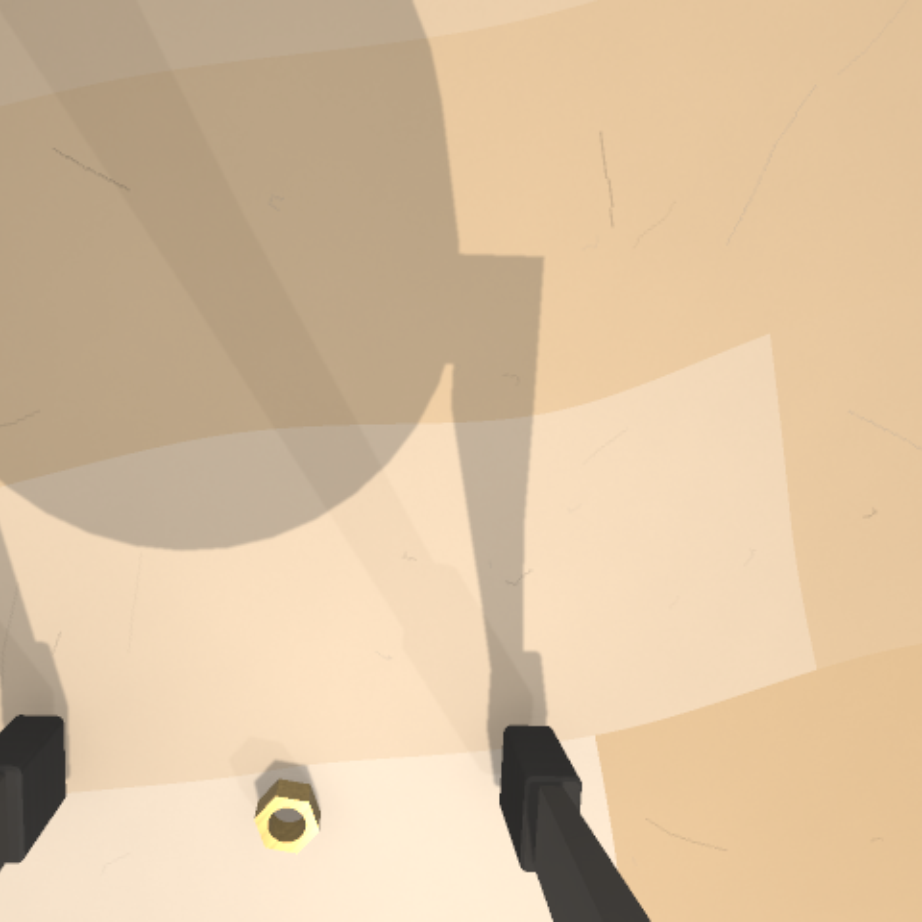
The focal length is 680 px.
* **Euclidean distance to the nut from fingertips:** 0.013 metres
